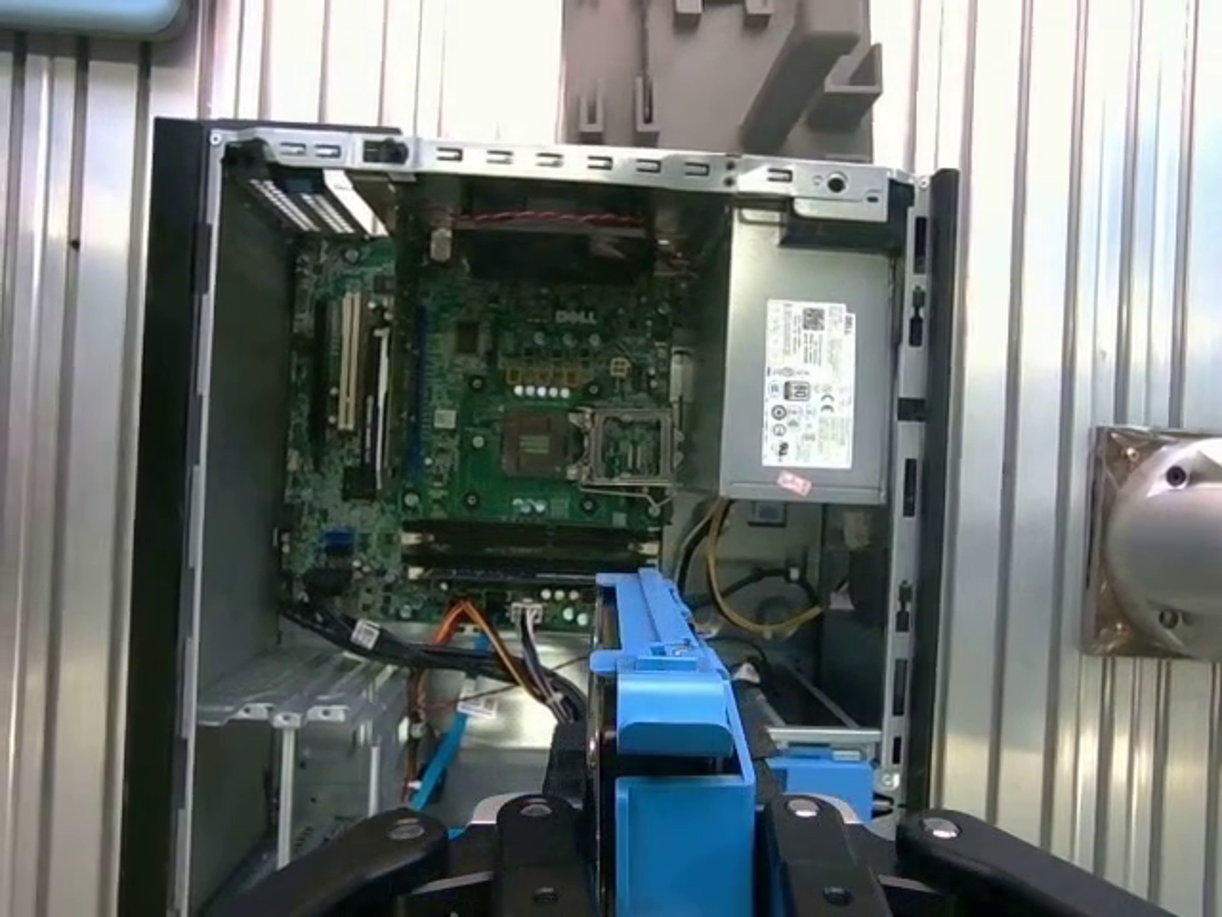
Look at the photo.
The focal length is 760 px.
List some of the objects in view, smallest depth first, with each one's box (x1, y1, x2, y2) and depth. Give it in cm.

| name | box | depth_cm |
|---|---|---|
| light blue plastic object | [590, 569, 756, 917] | 11.6 |
| light blue plastic object | [768, 749, 874, 823] | 34.2 |
| gray plastic part | [634, 76, 661, 147] | 48.2 |
| green motherboard | [283, 239, 685, 629] | 48.8 |
| gray plastic part | [577, 88, 605, 145] | 49.0 |
| gray plastic part | [563, 0, 880, 160] | 50.5 |

